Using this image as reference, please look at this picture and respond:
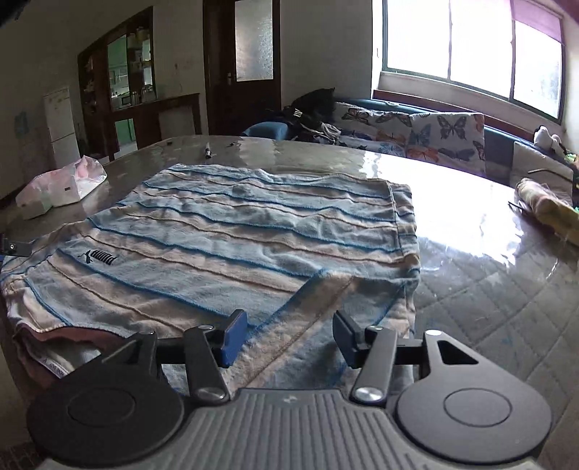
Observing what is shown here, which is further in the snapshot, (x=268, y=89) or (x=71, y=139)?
(x=71, y=139)

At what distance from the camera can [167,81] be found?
96.27 inches

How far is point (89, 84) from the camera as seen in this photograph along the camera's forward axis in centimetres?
293.2

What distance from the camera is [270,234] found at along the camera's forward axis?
275mm

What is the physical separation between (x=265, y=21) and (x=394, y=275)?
297.4 centimetres

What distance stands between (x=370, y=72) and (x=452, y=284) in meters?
2.115

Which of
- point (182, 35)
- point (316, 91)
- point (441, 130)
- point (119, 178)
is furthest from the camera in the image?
point (182, 35)

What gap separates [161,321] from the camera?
17.3 centimetres

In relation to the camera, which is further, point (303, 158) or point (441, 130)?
point (441, 130)

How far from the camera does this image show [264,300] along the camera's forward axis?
7.65 inches

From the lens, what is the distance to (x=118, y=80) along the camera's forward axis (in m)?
3.103

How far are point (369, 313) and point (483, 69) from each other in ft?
9.979

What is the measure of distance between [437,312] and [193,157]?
0.548 meters

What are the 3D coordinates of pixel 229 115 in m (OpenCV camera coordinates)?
(-0.650, -1.464, 2.599)

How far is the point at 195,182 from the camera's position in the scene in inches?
15.74

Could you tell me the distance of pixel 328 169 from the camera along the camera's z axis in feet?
1.480

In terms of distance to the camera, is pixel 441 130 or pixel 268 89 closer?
pixel 441 130

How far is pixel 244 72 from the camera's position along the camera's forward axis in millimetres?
2430

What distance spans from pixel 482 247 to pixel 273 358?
27.1 centimetres

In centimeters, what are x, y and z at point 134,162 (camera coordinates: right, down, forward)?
(-38.3, -21.9, 56.0)

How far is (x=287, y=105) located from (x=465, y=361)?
2440mm

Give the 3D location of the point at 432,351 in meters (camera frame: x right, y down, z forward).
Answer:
(0.045, 0.032, 0.072)

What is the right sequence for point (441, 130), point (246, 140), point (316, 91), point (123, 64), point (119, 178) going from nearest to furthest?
point (119, 178) → point (246, 140) → point (441, 130) → point (316, 91) → point (123, 64)
